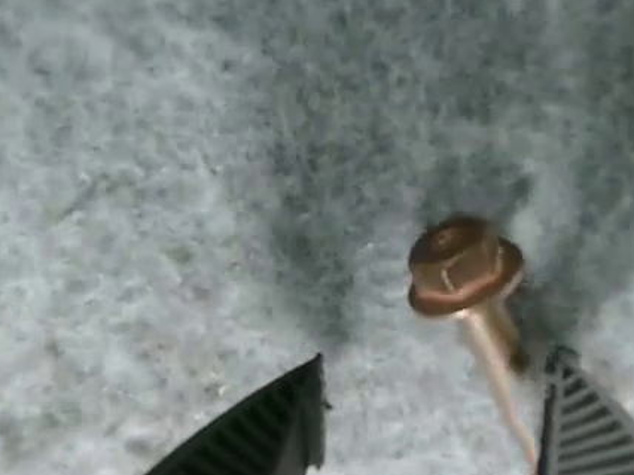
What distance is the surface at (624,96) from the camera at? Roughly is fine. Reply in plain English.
In this image, the depth of the surface at (624,96) is roughly 114 millimeters.
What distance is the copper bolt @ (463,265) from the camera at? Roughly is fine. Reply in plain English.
In this image, the depth of the copper bolt @ (463,265) is roughly 113 millimeters.
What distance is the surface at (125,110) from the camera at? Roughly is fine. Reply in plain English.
In this image, the depth of the surface at (125,110) is roughly 111 millimeters.
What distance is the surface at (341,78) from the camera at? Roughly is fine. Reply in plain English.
In this image, the depth of the surface at (341,78) is roughly 112 millimeters.
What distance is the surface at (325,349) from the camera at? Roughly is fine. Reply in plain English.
In this image, the depth of the surface at (325,349) is roughly 124 millimeters.
